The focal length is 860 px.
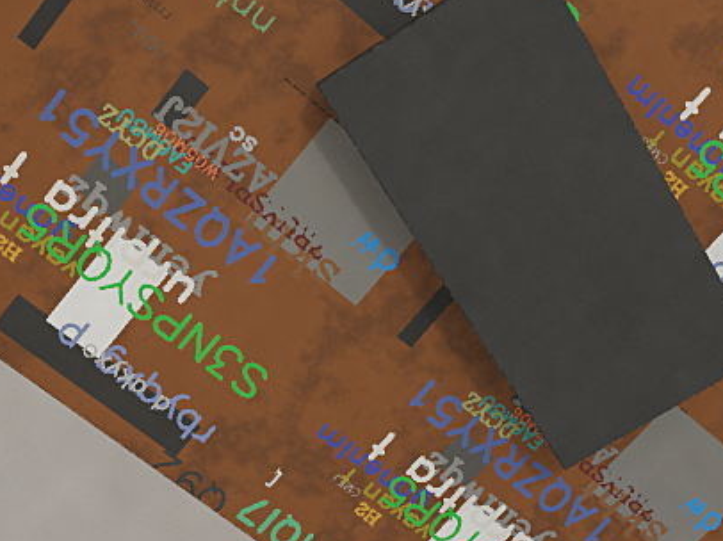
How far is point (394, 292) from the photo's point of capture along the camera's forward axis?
1.280 ft

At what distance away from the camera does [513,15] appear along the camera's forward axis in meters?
0.339

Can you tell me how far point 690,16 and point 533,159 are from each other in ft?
0.301

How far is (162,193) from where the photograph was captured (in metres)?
0.372

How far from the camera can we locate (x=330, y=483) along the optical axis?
415mm

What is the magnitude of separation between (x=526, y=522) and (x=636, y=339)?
0.364 feet

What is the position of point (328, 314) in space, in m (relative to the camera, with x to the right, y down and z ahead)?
(-0.015, 0.020, 0.391)

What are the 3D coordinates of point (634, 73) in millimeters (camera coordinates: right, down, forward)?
(117, -84, 369)

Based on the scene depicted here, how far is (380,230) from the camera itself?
382mm

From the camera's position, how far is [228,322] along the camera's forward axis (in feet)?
1.280

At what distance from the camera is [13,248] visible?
14.77 inches

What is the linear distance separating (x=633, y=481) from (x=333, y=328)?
16.5 cm

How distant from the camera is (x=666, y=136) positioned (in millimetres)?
377
